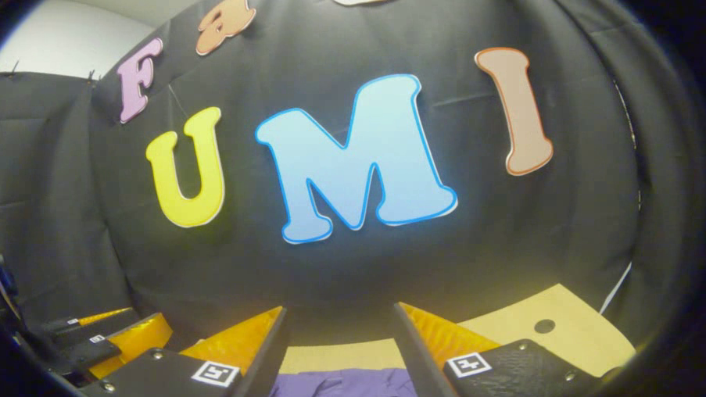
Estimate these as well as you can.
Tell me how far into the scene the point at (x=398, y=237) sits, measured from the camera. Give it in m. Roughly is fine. 0.49 m
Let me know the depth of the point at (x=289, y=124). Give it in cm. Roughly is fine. 48 cm
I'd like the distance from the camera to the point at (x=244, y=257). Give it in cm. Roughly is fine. 55 cm
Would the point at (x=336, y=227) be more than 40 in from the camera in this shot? no
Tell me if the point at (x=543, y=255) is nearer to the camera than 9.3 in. no
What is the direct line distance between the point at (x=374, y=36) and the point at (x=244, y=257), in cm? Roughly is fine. 65 cm
